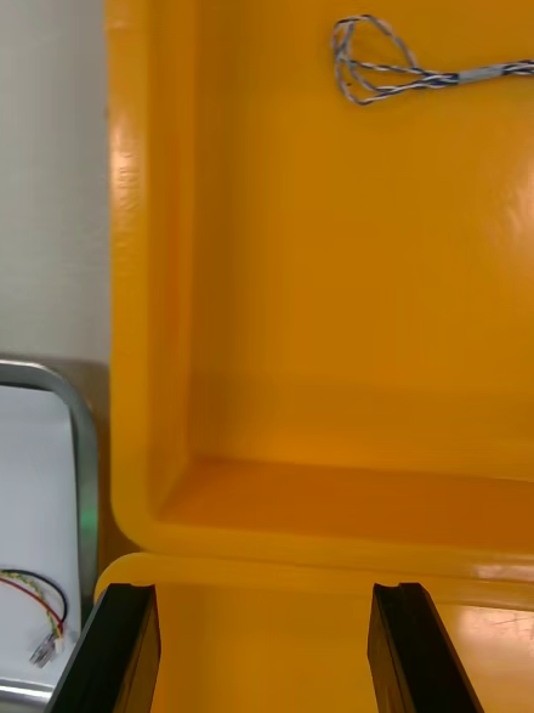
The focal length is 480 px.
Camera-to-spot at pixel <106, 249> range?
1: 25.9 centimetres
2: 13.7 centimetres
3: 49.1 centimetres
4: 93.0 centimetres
1
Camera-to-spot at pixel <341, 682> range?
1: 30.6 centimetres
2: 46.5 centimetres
1
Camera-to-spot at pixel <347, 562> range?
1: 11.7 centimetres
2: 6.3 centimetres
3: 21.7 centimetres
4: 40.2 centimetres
3
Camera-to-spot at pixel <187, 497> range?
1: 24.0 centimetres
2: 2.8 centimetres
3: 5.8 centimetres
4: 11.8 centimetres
1
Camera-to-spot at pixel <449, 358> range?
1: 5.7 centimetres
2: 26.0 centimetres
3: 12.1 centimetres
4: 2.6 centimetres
2
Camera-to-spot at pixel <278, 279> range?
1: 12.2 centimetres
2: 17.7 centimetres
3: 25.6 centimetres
3
